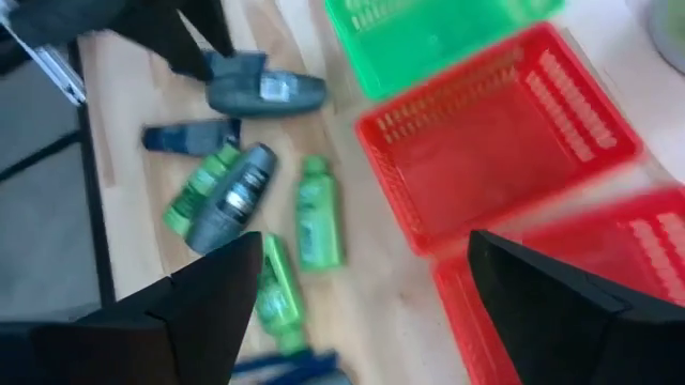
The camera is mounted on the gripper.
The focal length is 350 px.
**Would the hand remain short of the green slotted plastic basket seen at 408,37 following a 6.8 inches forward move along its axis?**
yes

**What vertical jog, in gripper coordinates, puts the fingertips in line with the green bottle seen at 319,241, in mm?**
Move 83 millimeters down.

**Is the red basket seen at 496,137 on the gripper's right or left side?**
Right, as far as I can tell.

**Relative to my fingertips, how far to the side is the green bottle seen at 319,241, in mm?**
It comes to 28 millimeters left.

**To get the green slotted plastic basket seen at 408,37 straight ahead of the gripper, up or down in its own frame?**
You'd move up.

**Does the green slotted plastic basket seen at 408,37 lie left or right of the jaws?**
Right.

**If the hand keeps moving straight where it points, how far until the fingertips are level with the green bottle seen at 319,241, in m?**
Still 0.157 meters.

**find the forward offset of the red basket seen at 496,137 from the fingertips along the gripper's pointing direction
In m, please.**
Close to 0.187 meters.

